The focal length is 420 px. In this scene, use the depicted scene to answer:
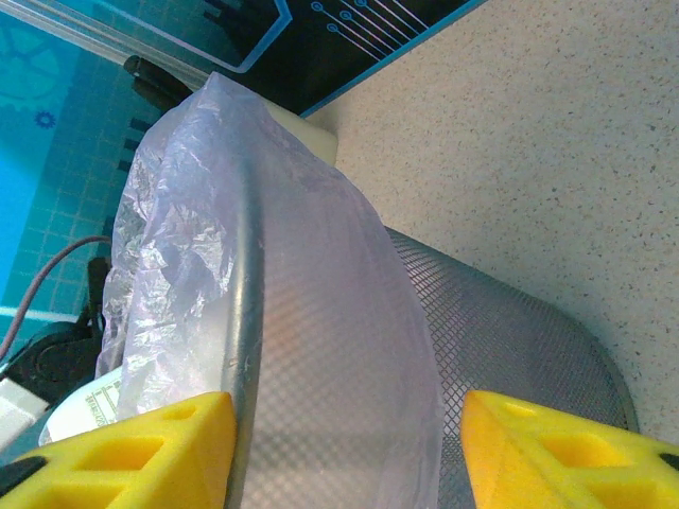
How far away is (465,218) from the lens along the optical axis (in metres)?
0.428

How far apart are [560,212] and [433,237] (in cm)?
14.4

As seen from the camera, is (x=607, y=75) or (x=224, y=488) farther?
(x=607, y=75)

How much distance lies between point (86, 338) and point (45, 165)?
43.7cm

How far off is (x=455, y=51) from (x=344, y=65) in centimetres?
26.0

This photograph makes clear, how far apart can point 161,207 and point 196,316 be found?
3.5cm

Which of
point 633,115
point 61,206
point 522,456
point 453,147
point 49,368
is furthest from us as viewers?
point 61,206

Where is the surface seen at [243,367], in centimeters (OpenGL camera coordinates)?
(-2.0, -2.3, -8.7)

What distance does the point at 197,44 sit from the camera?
2.389ft

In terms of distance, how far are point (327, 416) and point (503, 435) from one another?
3.7 centimetres

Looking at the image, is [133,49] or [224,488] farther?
[133,49]

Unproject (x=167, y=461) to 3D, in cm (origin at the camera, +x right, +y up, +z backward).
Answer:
(-2.6, -3.1, -6.2)

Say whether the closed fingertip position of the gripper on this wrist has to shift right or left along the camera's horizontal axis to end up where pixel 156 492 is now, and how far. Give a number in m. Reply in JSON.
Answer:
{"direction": "left", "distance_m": 0.027}

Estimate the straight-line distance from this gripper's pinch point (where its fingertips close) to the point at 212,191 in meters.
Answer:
0.065

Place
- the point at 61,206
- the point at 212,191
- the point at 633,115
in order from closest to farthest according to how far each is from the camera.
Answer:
the point at 212,191 < the point at 633,115 < the point at 61,206

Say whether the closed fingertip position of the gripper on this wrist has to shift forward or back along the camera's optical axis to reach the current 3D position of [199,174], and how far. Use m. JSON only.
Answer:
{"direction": "forward", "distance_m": 0.021}

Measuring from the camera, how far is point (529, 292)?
0.348m

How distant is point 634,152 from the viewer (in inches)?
11.98

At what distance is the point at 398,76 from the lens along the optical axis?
1.976ft

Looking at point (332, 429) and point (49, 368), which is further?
point (49, 368)

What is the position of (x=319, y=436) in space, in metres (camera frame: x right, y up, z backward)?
(-0.005, -0.038, -0.088)

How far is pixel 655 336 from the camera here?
0.873 ft

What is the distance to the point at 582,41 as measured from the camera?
36.4cm

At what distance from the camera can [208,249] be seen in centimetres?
10.4

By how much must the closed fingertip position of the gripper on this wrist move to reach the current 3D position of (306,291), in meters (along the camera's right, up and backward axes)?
(-0.010, 0.027, -0.008)

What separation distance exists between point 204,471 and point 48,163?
2.655 ft

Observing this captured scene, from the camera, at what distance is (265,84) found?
818 millimetres
